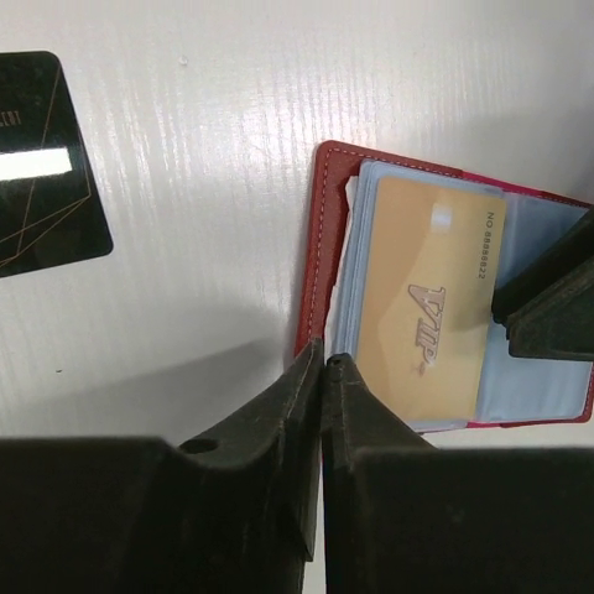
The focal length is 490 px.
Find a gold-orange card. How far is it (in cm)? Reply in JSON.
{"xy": [436, 235], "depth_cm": 17.1}
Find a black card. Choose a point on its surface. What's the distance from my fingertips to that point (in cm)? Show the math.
Where the fingertips would meet: at (323, 364), depth ≈ 14.9 cm
Black card: at (24, 209), depth ≈ 12.5 cm
Ahead = object depth - fingertip depth = 12.5 - 14.9 = -2.4 cm
Right of the fingertips ≈ -7.8 cm
Down from the fingertips ≈ -4.3 cm
Total distance = √(ahead² + right² + down²) = √((-2.4)² + (-7.8)² + (-4.3)²) = 9.2 cm
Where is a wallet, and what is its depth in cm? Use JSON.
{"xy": [521, 390], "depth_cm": 20.2}
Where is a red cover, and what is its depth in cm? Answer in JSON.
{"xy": [337, 161], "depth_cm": 16.1}
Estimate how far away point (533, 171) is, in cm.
20.3
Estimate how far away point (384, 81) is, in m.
0.166
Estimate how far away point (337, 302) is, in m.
0.164
